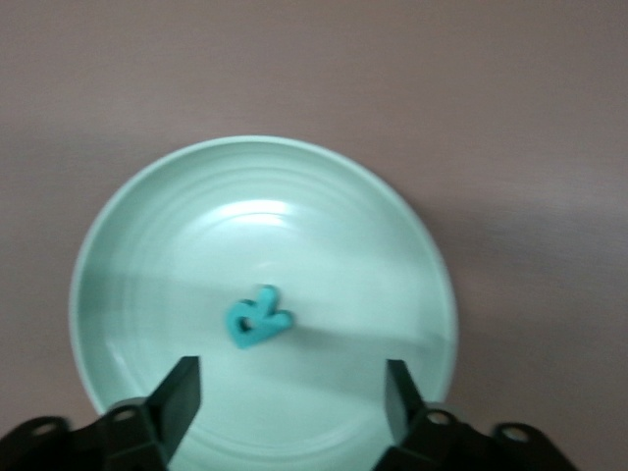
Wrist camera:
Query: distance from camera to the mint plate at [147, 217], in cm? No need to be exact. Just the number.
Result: 20
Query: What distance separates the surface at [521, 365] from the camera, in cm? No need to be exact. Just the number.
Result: 21
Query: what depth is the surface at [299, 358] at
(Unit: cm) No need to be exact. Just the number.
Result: 22
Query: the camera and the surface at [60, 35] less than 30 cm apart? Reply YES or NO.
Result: YES.
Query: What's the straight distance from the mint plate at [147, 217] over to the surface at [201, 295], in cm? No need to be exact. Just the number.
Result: 5
